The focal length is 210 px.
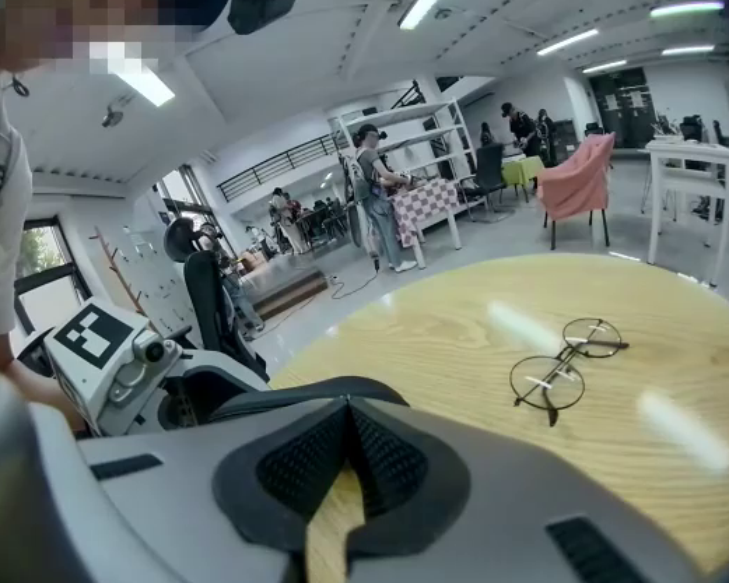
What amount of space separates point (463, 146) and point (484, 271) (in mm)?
4023

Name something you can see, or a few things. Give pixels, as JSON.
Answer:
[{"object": "case", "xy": [258, 397]}]

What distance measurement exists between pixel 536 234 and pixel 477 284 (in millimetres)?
2299

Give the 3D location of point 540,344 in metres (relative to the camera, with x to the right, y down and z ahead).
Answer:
(0.171, 0.050, 0.168)

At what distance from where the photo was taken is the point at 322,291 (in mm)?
2780

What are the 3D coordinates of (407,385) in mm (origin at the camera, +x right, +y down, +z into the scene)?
(44, 94, 198)

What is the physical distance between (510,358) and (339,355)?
0.203 metres

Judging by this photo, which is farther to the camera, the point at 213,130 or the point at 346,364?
the point at 213,130

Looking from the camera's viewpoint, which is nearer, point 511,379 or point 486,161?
point 511,379

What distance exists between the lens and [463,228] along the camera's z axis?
108.57 inches

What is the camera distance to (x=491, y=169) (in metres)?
2.278

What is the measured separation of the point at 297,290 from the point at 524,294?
2793mm

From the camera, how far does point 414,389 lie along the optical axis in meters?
0.191

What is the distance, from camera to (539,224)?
77.56 inches

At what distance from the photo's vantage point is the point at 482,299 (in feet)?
0.854

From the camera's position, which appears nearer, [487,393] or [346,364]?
[487,393]

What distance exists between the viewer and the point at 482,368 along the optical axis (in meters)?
0.179

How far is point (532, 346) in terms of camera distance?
0.562ft
